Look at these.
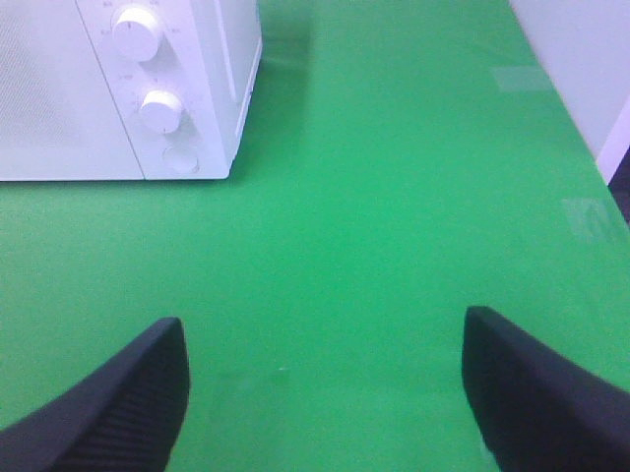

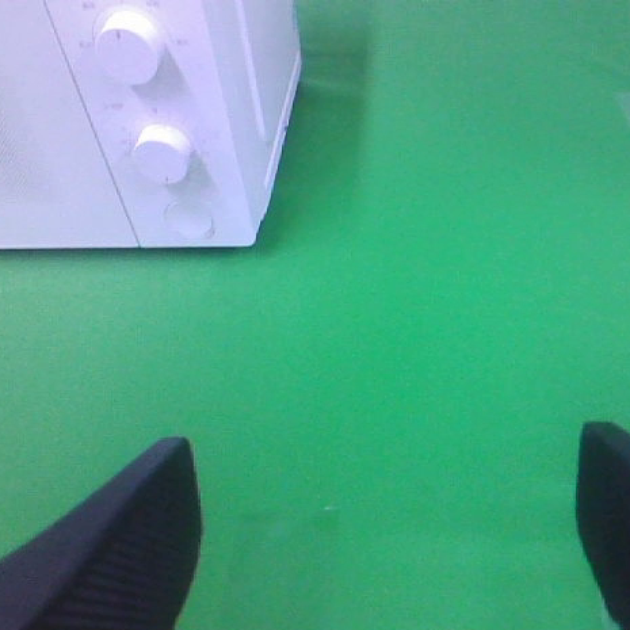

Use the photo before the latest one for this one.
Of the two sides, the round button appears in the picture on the left.
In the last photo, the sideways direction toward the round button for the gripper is left.
